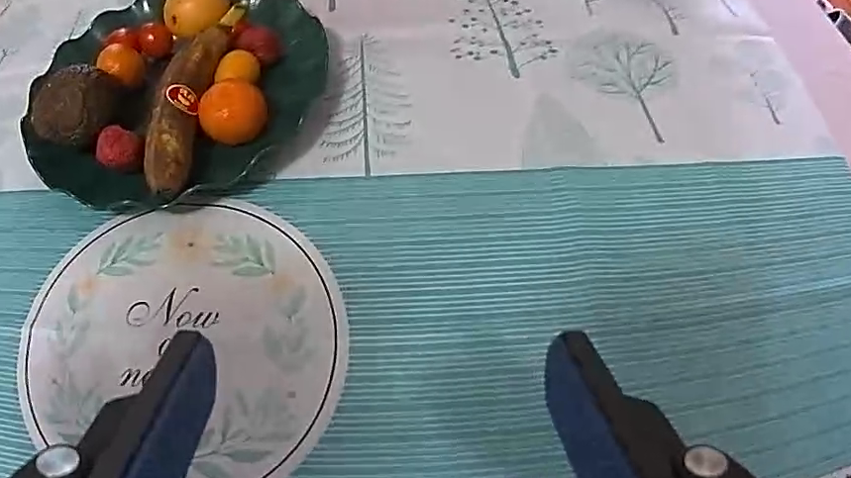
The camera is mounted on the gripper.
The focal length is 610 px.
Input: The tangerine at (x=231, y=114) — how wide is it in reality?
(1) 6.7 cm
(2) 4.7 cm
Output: (2) 4.7 cm
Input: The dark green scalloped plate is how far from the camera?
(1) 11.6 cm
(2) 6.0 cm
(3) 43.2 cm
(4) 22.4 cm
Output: (3) 43.2 cm
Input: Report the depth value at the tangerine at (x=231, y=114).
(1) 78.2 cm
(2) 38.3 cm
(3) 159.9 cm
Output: (2) 38.3 cm
